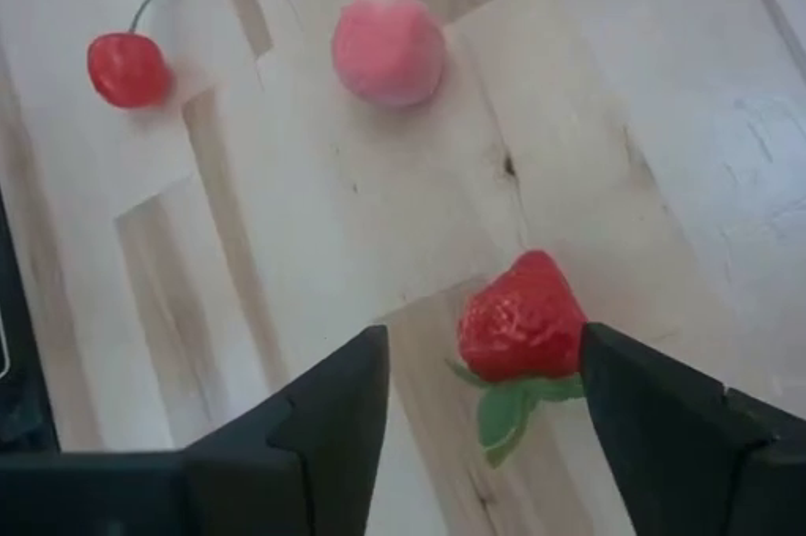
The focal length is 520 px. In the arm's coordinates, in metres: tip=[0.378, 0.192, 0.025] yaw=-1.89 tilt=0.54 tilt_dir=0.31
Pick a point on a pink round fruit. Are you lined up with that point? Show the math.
Pink round fruit: at (388, 48)
Going straight down, the gripper lands at: (493, 339)
Gap right in the picture ≈ -0.029 m
Gap up in the picture ≈ 0.074 m
Picture right, in the arm's axes = (cos(yaw), sin(yaw)) = (cos(-1.89), sin(-1.89)) = (-0.314, -0.949)
Picture up, in the arm's axes = (-sin(yaw), cos(yaw)) = (0.949, -0.314)
Move = gap right · picture right + gap up · picture up = -0.029 · (-0.314, -0.949) + 0.074 · (0.949, -0.314) = (0.079, 0.004) m
Goal = tip + move = (0.378, 0.192) + (0.079, 0.004) = (0.457, 0.196) m
Length of the move = √(0.079² + 0.004²) = 0.079 m
Lined up (within 0.02 m)? 0.079 ≥ 0.02, so no
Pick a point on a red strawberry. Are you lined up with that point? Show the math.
Red strawberry: at (524, 317)
Going straight down, the gripper lands at: (493, 339)
Gap right in the picture ≈ 0.007 m
Gap up in the picture ≈ 0.005 m
Picture right, in the arm's axes = (cos(yaw), sin(yaw)) = (cos(-1.89), sin(-1.89)) = (-0.314, -0.949)
Picture up, in the arm's axes = (-sin(yaw), cos(yaw)) = (0.949, -0.314)
Move = gap right · picture right + gap up · picture up = 0.007 · (-0.314, -0.949) + 0.005 · (0.949, -0.314) = (0.003, -0.008) m
Goal = tip + move = (0.378, 0.192) + (0.003, -0.008) = (0.381, 0.184) m
Length of the move = √(0.003² + (-0.008)²) = 0.009 m
Lined up (within 0.02 m)? 0.009 < 0.02, so yes
